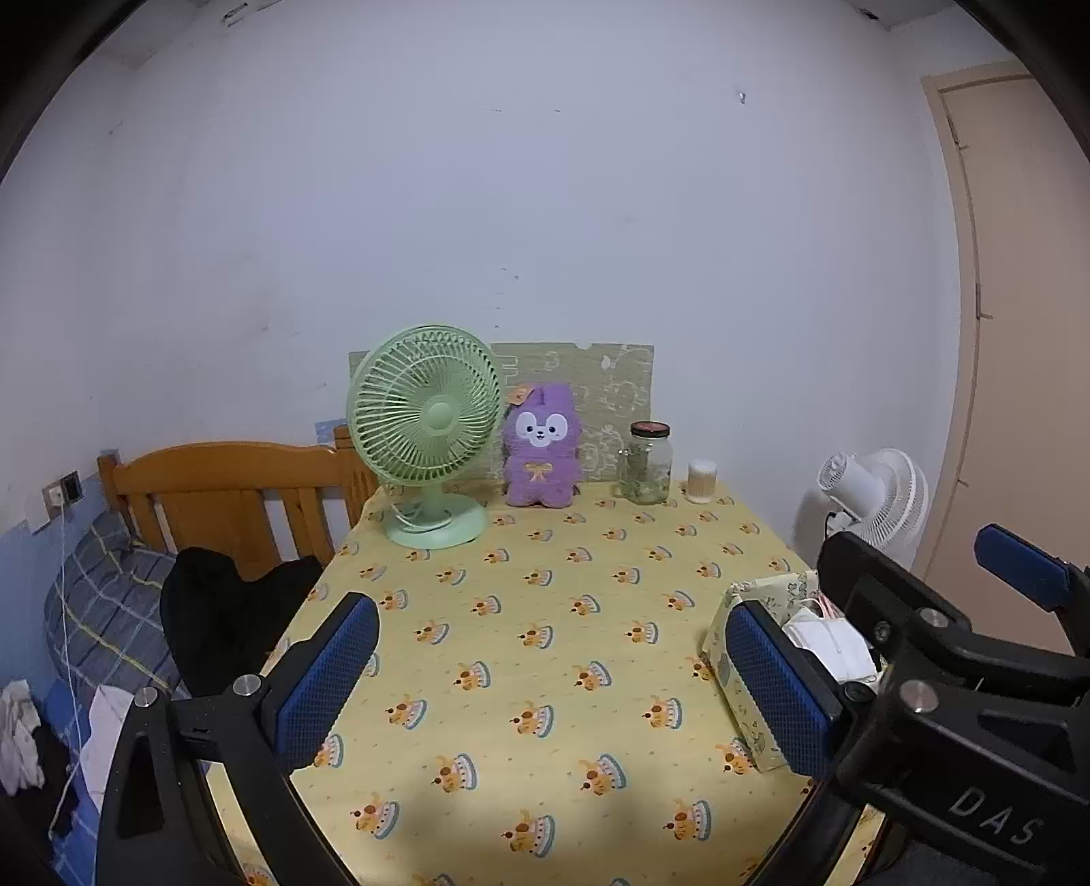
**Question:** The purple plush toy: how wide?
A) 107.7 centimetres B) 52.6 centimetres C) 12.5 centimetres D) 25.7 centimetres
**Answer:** C

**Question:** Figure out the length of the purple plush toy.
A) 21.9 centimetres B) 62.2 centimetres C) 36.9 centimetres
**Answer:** A

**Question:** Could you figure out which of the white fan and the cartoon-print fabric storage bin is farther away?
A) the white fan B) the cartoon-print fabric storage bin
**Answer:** A

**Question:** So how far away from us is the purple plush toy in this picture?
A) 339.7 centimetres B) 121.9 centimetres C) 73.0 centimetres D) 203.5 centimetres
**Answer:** C

